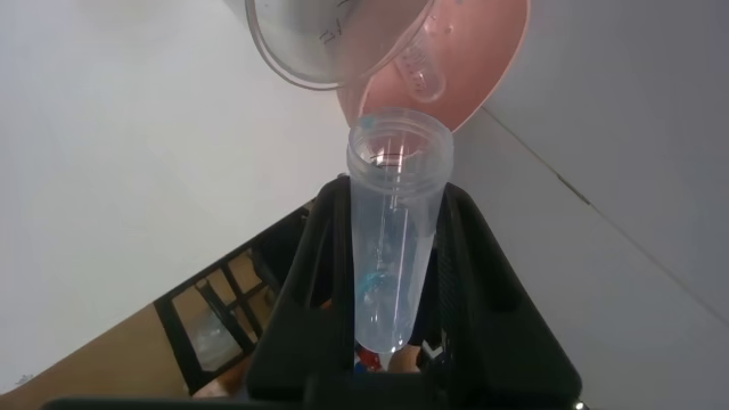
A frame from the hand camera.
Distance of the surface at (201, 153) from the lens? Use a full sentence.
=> The surface at (201, 153) has a depth from the camera of 27.3 centimeters.
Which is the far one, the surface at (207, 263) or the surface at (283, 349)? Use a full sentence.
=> Of the surface at (207, 263) and the surface at (283, 349), the camera is farther from the surface at (207, 263).
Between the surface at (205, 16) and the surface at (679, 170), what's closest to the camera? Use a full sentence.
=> Of the surface at (205, 16) and the surface at (679, 170), the camera is closer to the surface at (205, 16).
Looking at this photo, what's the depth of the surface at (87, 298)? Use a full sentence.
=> Measured from the camera, the surface at (87, 298) is 31.9 centimeters away.
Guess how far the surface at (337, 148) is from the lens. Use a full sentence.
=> The range from the camera to the surface at (337, 148) is 37.6 centimeters.
